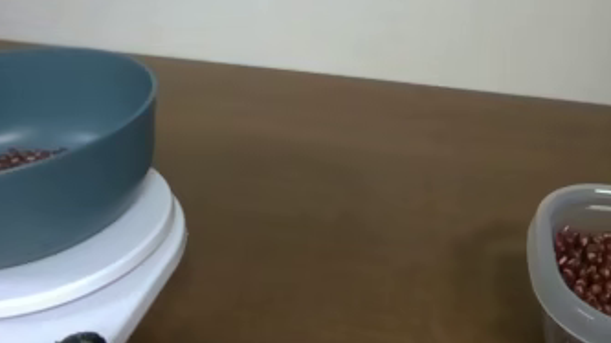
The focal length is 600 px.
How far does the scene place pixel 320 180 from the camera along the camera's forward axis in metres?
0.461

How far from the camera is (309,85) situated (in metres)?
0.616

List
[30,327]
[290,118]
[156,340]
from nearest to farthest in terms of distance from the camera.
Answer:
[30,327] → [156,340] → [290,118]

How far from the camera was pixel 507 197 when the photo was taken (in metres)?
0.436

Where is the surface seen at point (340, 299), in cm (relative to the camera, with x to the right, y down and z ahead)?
(2.2, 7.5, 35.2)

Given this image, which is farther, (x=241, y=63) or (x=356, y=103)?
(x=241, y=63)

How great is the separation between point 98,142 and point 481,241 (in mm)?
242

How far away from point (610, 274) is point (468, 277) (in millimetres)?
93

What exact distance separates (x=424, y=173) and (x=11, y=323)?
28.9cm

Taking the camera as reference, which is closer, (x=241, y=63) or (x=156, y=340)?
(x=156, y=340)

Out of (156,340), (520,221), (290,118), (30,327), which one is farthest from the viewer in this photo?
(290,118)

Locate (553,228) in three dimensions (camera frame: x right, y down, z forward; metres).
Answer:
(0.128, 0.030, 0.293)

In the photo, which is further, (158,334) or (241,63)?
(241,63)

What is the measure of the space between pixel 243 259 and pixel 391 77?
0.310 meters

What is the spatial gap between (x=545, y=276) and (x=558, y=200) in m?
0.059

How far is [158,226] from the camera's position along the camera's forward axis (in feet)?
1.170

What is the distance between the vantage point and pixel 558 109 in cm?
56.3

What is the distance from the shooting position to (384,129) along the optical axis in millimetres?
534

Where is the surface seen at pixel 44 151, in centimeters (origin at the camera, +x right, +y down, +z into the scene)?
(-16.6, -1.4, 41.7)

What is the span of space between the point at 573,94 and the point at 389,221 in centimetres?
29.0

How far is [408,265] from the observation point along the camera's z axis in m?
0.375

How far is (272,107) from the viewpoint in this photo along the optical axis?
0.574m

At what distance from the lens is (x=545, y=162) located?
1.565 feet
